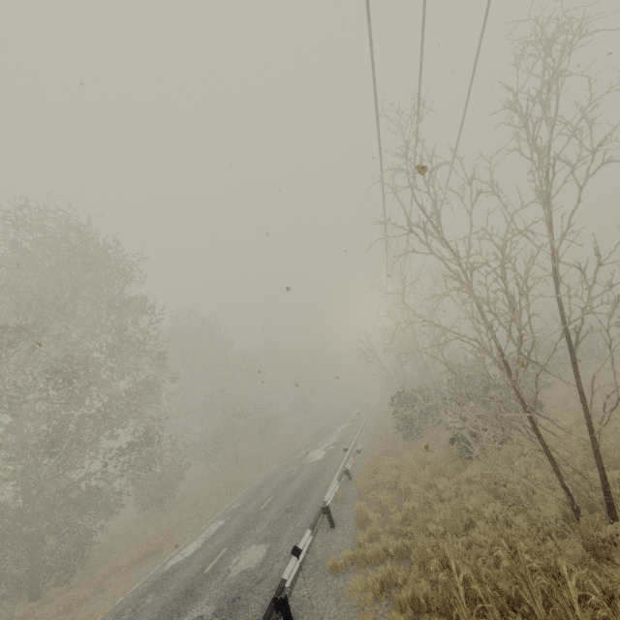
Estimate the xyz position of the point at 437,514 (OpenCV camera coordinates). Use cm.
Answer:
(365, 587, 888)

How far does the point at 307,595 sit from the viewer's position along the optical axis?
8195 mm

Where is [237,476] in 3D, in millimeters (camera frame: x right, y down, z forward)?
(-6246, 14378, 26828)

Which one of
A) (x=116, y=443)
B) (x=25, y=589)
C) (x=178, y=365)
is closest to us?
(x=25, y=589)

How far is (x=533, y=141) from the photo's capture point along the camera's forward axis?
298 inches

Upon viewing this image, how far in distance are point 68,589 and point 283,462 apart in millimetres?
14508

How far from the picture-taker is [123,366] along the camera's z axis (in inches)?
725

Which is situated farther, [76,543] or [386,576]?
[76,543]

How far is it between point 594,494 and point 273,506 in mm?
12840

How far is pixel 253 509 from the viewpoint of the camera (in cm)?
1614

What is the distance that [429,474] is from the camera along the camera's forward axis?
12.6m

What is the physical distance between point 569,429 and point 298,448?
23.7 meters

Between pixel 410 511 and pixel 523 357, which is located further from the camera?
pixel 410 511

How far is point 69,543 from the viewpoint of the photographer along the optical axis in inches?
610

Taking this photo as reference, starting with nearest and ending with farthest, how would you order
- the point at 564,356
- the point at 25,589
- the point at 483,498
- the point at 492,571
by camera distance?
1. the point at 492,571
2. the point at 483,498
3. the point at 25,589
4. the point at 564,356

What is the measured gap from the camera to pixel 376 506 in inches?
476

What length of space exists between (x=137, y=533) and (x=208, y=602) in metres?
15.7

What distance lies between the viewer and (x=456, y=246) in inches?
277

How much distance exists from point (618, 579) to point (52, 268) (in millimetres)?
21822

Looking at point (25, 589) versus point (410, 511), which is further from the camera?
point (25, 589)

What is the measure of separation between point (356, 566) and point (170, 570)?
844 centimetres
